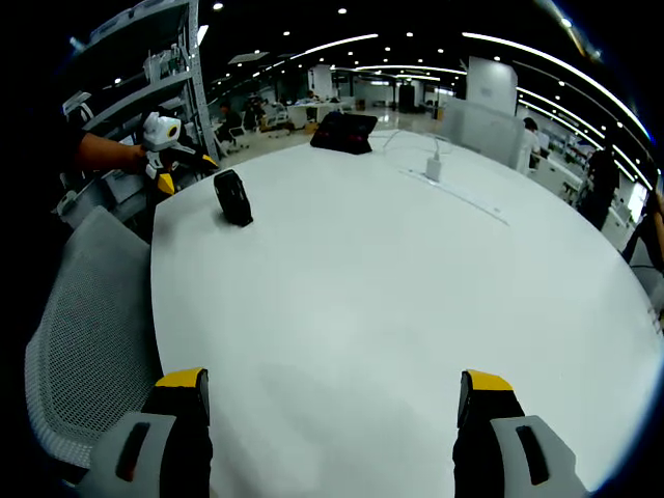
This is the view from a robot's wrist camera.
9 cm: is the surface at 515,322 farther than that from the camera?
Yes.

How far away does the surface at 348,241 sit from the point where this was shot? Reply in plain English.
Close to 30.0 cm.

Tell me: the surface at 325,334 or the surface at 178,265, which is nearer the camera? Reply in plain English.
Looks like the surface at 325,334.

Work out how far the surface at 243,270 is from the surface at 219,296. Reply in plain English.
Best guess: 4.8 cm.

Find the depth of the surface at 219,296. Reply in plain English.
24.0 cm from the camera.

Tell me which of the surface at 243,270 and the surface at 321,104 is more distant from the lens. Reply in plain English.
I think the surface at 321,104.

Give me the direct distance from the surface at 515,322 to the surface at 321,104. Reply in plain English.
That's roughly 467.2 cm.

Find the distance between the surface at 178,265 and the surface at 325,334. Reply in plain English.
That's roughly 26.0 cm.

